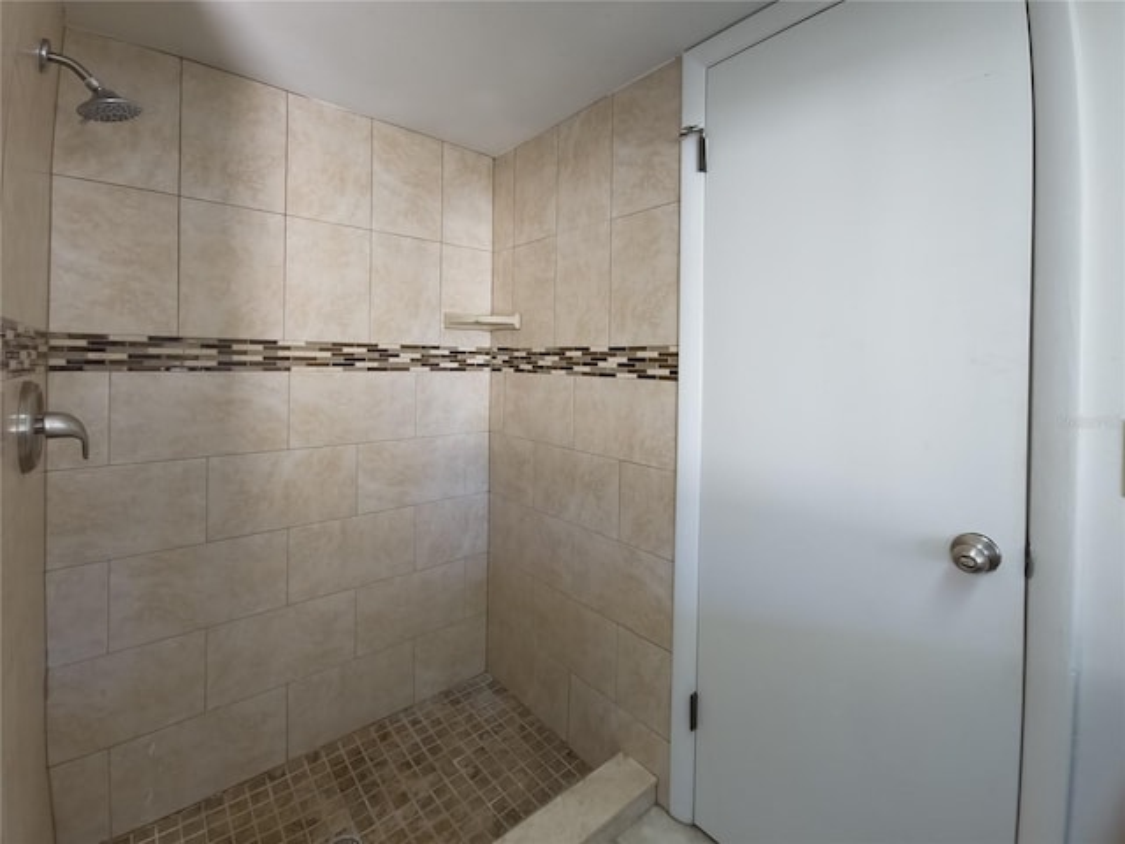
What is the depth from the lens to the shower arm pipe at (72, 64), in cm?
93.8
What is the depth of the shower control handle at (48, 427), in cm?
94.0
